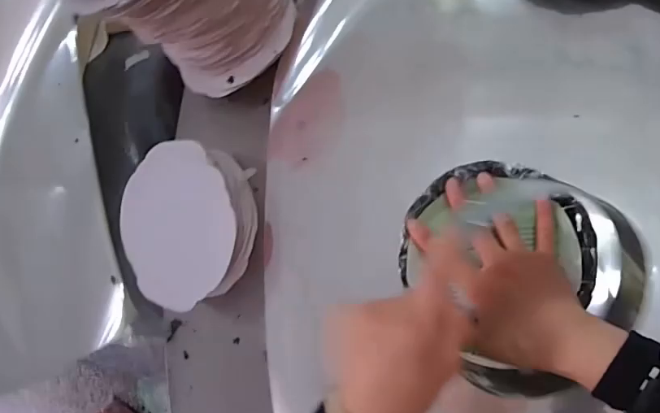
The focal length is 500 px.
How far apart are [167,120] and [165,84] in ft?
0.168

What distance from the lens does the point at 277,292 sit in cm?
49.9

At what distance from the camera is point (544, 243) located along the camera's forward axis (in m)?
0.394

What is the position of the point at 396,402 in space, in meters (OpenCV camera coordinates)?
(0.035, 0.122, 0.296)

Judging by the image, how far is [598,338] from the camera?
0.308 meters

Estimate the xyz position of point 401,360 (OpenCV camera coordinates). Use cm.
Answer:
(3.9, 9.1, 28.8)

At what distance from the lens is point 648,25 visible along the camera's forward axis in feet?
1.421

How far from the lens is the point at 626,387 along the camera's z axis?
0.281 metres

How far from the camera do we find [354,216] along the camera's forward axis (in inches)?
19.25

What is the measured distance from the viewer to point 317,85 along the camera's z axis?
51.3cm

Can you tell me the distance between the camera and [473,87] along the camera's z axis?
46.9 centimetres

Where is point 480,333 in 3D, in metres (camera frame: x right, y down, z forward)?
(0.116, 0.102, 0.376)

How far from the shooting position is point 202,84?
1.760 feet
